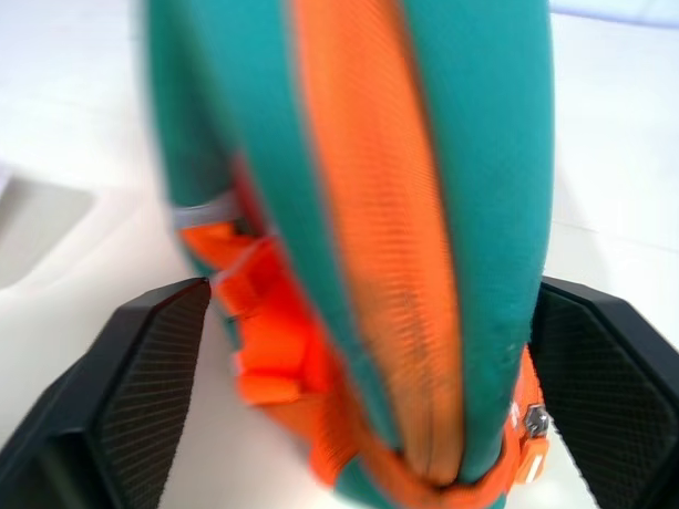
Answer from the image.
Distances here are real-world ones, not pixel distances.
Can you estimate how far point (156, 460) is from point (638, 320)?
The segment joining point (638, 320) and point (156, 460) has a length of 0.085 m.
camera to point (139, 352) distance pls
The distance between the lens and point (139, 352) is 0.066 m.
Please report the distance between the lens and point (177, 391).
Point (177, 391) sits 0.081 m from the camera.
